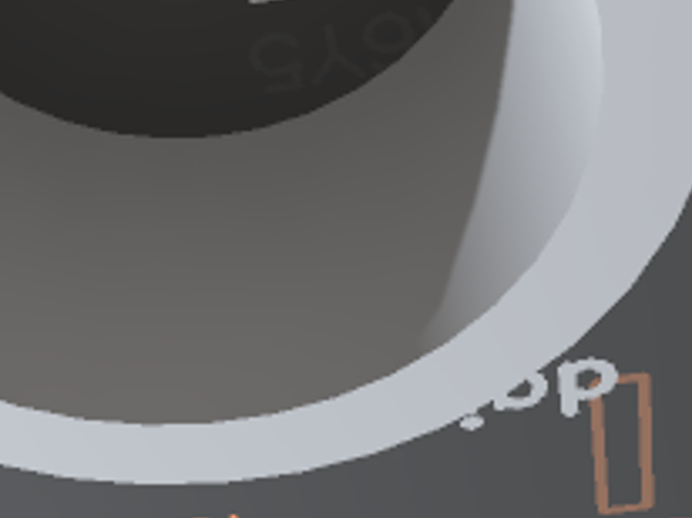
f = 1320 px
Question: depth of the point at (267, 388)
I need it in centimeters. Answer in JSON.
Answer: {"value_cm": 13.9}

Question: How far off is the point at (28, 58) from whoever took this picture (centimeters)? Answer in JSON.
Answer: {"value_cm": 16.1}

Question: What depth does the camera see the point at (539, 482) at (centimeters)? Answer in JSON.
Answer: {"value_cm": 22.6}

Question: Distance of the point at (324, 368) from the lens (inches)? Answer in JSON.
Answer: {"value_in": 5.4}

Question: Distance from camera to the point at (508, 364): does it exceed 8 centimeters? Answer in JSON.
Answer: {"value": true}

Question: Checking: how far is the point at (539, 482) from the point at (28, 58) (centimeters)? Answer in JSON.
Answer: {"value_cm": 11.4}

